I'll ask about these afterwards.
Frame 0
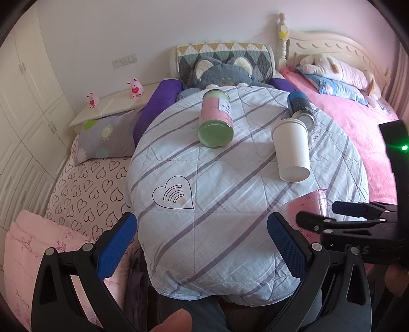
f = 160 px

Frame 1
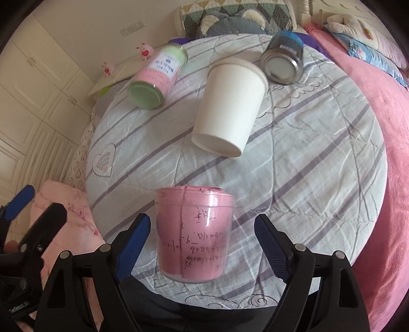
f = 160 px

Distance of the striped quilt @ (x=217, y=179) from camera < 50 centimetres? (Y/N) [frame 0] Y.
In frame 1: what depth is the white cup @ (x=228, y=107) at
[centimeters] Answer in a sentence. From where the picture was taken, the white cup @ (x=228, y=107) is about 13.1 centimetres away.
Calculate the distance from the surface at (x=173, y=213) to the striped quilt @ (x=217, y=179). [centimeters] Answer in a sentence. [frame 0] A straight line from the surface at (x=173, y=213) to the striped quilt @ (x=217, y=179) would be 8.9 centimetres long.
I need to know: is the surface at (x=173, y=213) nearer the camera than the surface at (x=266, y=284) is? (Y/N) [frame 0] N.
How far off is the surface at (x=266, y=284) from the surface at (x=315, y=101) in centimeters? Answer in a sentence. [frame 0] Taking depth into account, the surface at (x=315, y=101) and the surface at (x=266, y=284) are 95.4 centimetres apart.
